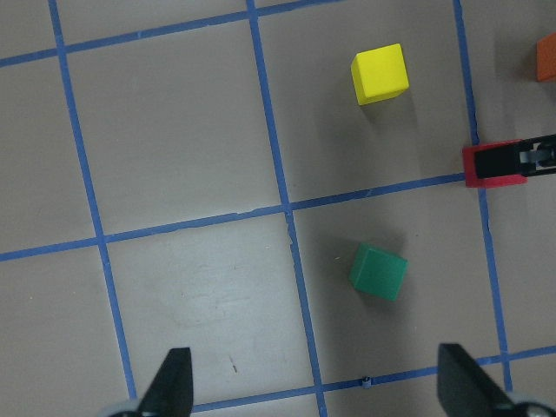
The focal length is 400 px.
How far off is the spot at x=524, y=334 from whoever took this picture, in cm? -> The spot at x=524, y=334 is at a depth of 51.1 cm.
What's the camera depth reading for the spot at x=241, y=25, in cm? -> In camera coordinates, the spot at x=241, y=25 has a depth of 48.7 cm.
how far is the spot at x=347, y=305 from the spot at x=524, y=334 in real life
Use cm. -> The 3D distance between the spot at x=524, y=334 and the spot at x=347, y=305 comes to 22.8 cm.
